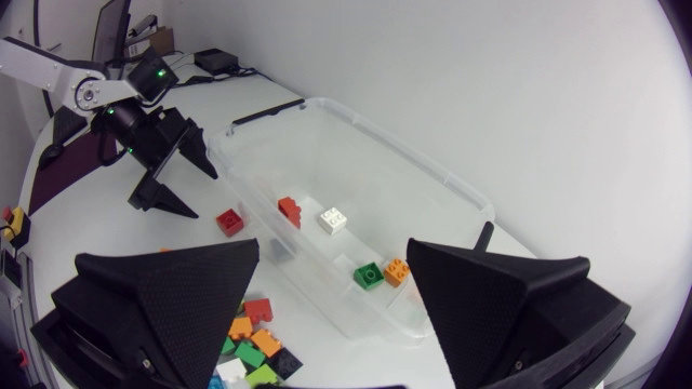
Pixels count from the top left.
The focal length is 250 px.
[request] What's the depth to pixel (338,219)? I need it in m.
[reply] 0.385m
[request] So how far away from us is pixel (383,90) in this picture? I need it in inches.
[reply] 21.7in
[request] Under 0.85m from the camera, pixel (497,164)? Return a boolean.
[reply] true
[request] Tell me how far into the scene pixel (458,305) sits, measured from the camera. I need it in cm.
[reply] 6.1cm
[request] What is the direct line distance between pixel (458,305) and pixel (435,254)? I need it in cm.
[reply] 2.2cm
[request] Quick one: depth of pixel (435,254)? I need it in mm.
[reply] 79mm
